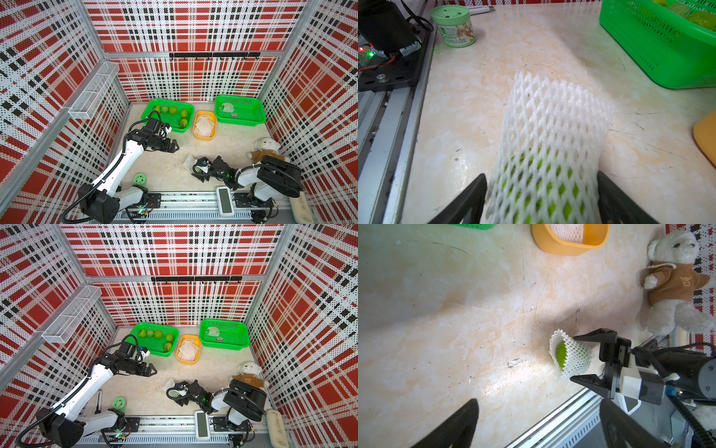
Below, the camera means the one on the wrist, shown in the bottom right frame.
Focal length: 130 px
<question>Report the distance the custard apple seen at (561, 355) lies ahead of the fingertips along the gripper's heading.</question>
<answer>It's 5.7 in.</answer>
<question>Could you work out how far sideways the hand has to go to line up with the custard apple seen at (561, 355)?</question>
<answer>1.8 in right, more or less.</answer>
